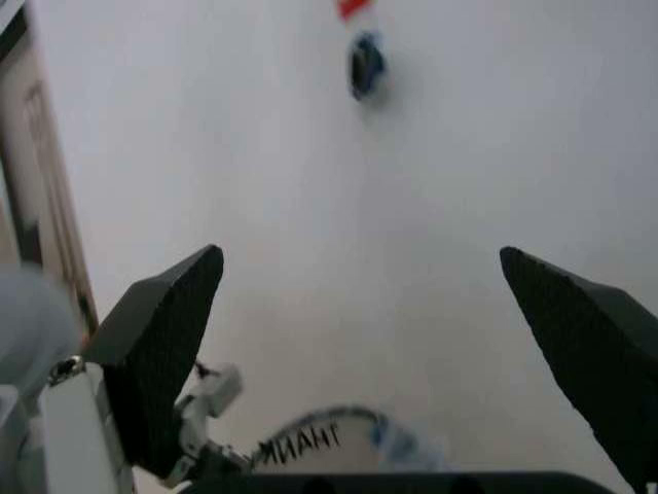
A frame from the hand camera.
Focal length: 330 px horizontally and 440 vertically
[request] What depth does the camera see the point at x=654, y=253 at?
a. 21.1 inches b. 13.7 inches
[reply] b
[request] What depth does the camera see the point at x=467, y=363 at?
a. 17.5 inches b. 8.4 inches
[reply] a
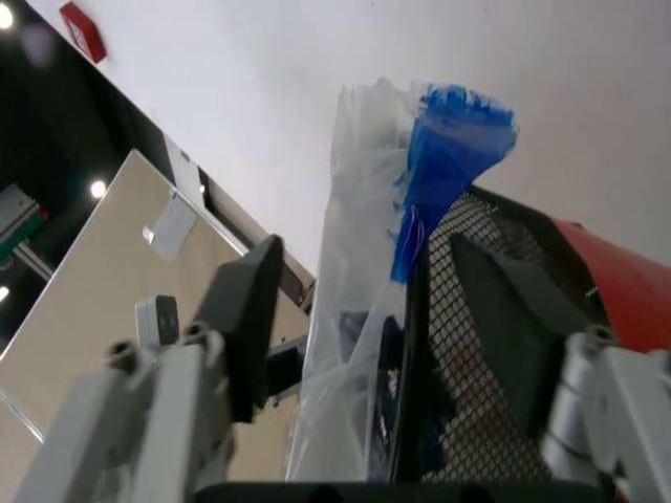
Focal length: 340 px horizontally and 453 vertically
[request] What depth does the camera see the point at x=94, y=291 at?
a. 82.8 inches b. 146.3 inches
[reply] a
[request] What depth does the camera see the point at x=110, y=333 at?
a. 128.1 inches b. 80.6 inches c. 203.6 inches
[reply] b
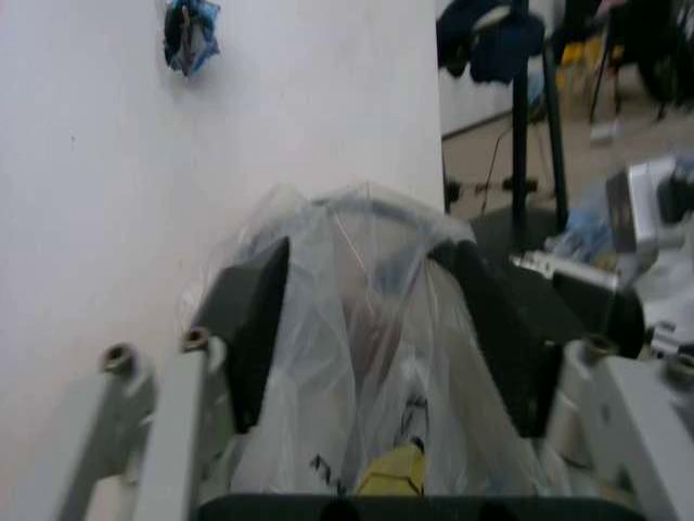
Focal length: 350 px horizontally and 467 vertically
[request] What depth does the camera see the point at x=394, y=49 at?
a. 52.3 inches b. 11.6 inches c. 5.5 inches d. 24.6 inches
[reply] d
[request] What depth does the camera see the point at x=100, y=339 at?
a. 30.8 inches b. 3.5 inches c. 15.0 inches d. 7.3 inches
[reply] c
